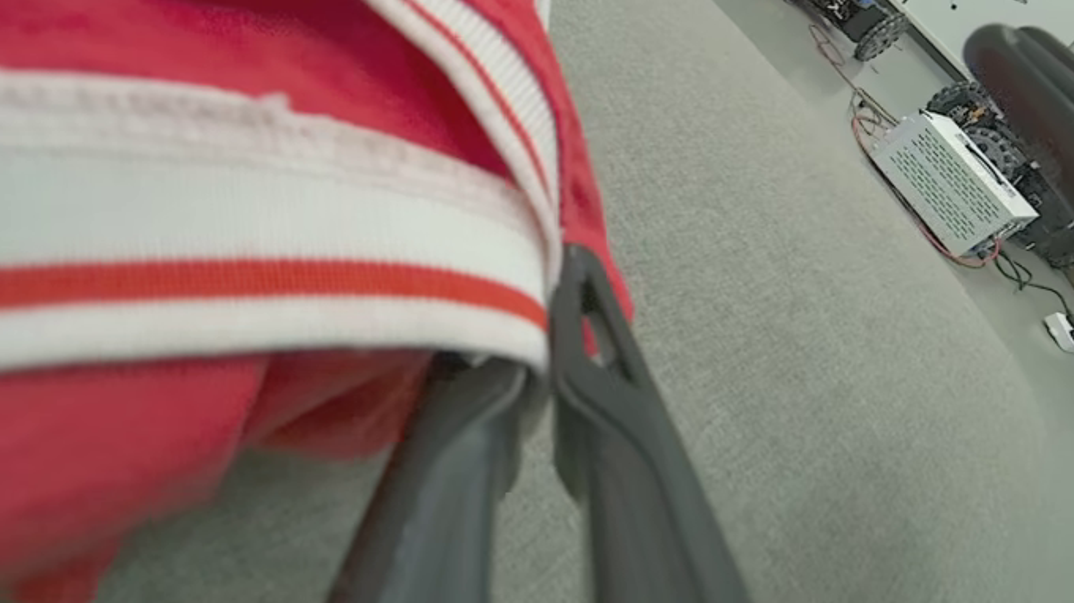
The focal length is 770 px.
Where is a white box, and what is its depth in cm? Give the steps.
Position in the image: (965, 199)
Edges: (897, 125), (997, 237)
Span in pixels = √((997 − 897)² + (237 − 125)²) = 150 px
Actual span ≈ 34.1 cm
Depth = focal length × actual span / span in pixels = 770 × 34.1 / 150 = 175.0 cm
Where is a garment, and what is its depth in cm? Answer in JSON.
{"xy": [32, 97], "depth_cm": 6.5}
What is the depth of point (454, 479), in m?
0.069
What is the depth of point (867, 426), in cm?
26.5
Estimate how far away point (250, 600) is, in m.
0.112
